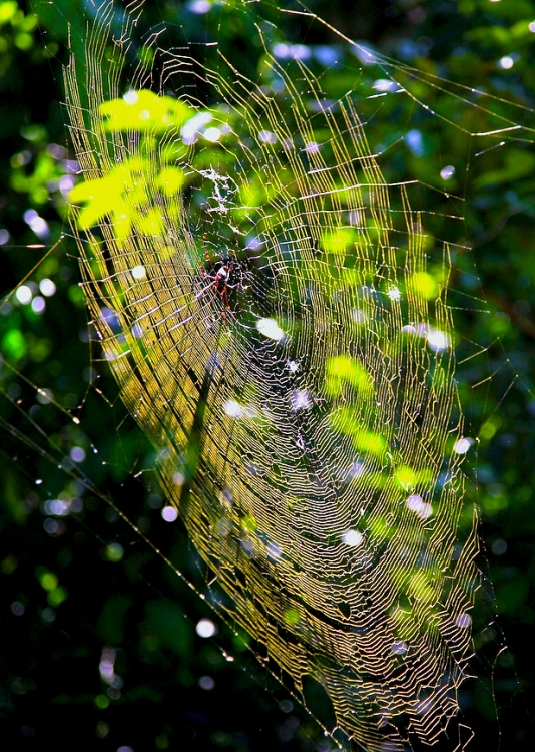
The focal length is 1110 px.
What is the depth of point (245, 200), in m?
0.745
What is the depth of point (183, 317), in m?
0.740
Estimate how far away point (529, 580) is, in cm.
75.9
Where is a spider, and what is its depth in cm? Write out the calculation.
Pixel: (222, 277)
Edges: (204, 235), (231, 315)
Apparent size = sqrt((231 - 204)**2 + (315 - 235)**2) = 84 px
Physical size ~ 6.0 cm
Depth = focal length * physical size / apparent size = 1110 * 6.0 / 84 = 79.3 cm
